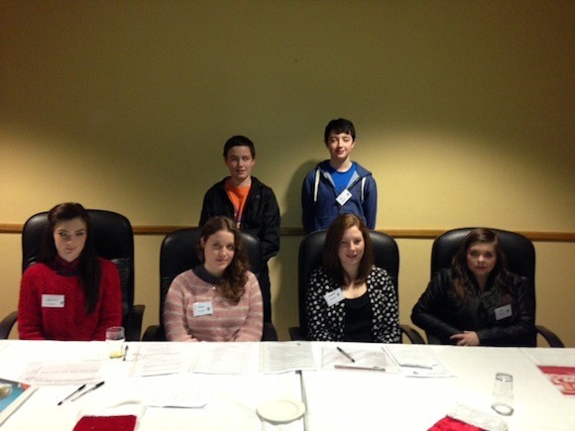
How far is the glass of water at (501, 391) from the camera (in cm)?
135.6
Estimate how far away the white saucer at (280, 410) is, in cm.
123.1
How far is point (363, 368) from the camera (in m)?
1.506
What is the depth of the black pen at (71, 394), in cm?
131.2
